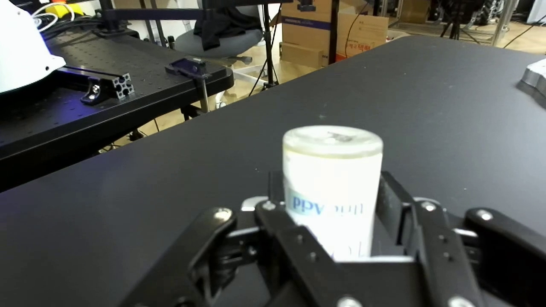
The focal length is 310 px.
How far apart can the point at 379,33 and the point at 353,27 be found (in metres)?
0.21

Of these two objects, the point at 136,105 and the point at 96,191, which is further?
the point at 136,105

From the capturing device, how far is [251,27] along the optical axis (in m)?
2.03

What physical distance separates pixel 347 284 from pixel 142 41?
31.20 inches

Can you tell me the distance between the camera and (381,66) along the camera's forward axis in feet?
1.76

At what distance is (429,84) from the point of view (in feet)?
1.54

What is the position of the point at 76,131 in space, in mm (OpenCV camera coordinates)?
(-262, -31, 416)

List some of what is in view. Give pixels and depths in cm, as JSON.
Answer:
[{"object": "bottle", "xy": [332, 170], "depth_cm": 13.4}]

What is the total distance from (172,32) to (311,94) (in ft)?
8.13

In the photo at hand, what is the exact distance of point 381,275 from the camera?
9.0 centimetres

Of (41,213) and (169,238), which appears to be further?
(41,213)

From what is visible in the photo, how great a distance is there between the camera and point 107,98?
0.46 m

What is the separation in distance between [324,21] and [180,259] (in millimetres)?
2666

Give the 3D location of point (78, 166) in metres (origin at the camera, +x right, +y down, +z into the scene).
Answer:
(-0.208, 0.013, 0.332)

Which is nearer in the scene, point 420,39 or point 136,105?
point 136,105

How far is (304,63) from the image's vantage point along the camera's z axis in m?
2.79

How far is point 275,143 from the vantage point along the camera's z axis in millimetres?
352

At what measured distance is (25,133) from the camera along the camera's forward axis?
38.6cm
